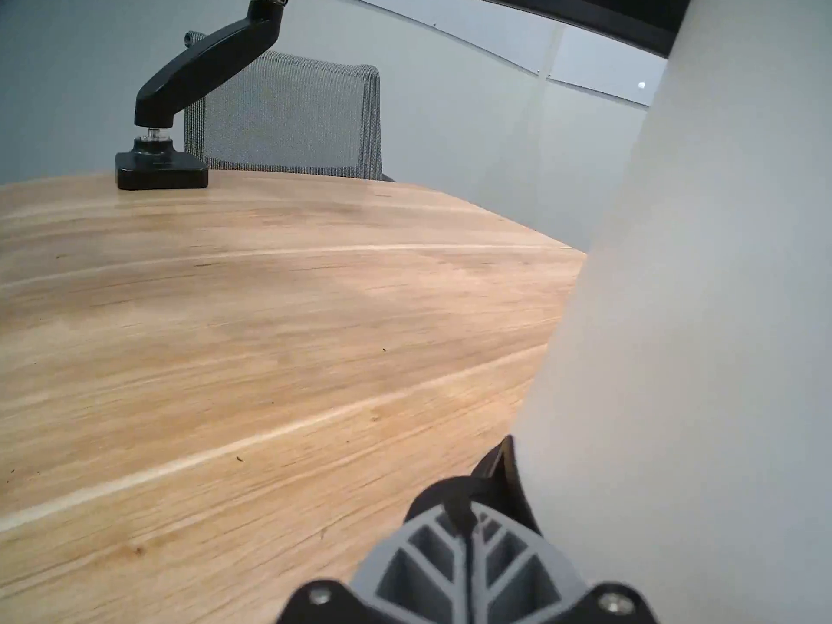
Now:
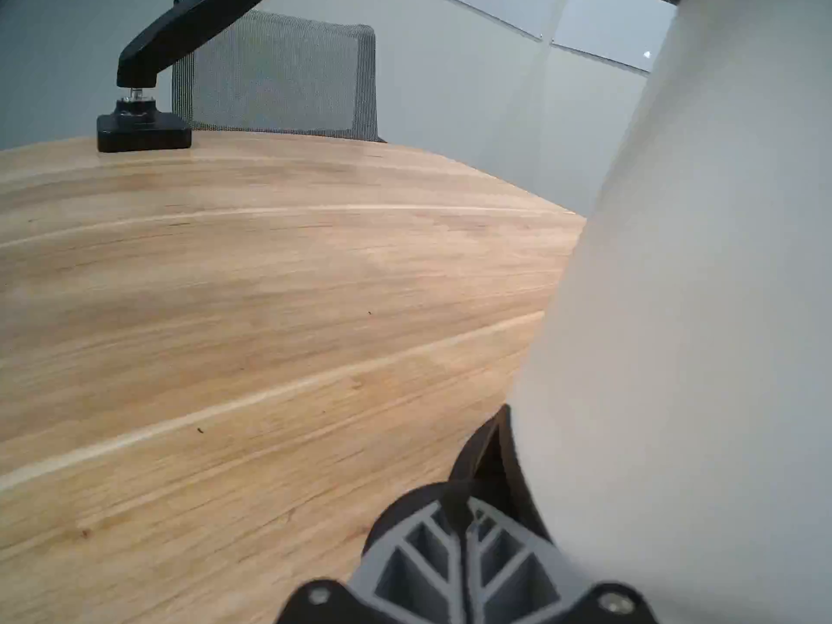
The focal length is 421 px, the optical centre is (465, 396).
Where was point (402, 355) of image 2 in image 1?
[415, 389]
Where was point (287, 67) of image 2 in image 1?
[295, 106]
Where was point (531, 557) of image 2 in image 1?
[534, 558]
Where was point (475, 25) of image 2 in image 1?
[474, 62]
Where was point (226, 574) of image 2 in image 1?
[269, 584]
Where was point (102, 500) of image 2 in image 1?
[153, 521]
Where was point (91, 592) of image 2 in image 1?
[147, 603]
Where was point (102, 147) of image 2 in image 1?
[122, 185]
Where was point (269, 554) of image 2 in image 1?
[306, 567]
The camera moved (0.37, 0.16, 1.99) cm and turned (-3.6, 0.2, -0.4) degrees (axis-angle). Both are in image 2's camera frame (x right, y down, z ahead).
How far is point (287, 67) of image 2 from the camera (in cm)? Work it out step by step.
Match in image 1: (295, 106)
Lens distortion: too large to triangulate
Estimated depth ≈ 75.5 cm
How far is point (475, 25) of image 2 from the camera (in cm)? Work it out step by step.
Match in image 1: (474, 62)
Lens distortion: too large to triangulate
Estimated depth ≈ 164.8 cm
